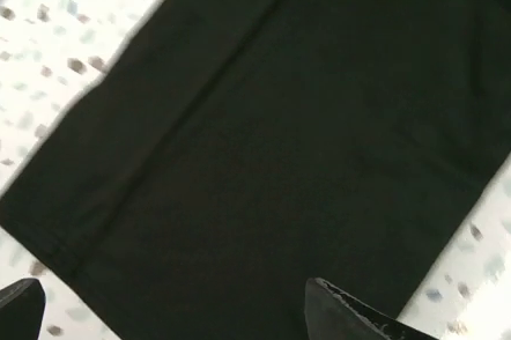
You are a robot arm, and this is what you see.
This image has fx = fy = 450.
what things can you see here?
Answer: dark cloth, speckled white surface, gripper fingers
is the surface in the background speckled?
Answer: yes, it is
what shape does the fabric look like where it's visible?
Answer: it looks roughly rectangular, with fairly straight edges.
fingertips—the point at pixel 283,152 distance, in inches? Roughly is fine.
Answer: 10 inches
